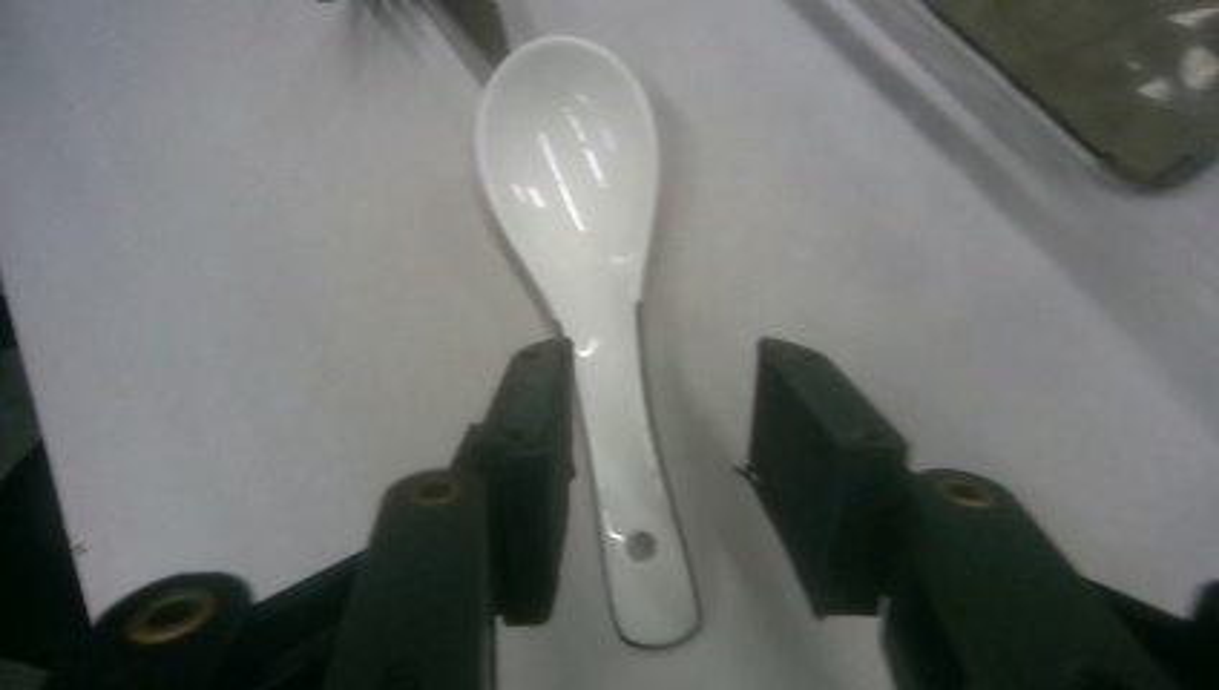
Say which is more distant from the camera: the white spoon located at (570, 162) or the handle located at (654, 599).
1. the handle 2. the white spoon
2
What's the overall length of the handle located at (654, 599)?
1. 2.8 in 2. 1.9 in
1
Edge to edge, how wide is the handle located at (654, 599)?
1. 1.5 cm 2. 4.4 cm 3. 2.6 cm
1
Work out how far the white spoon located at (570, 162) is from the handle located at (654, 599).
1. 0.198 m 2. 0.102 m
2
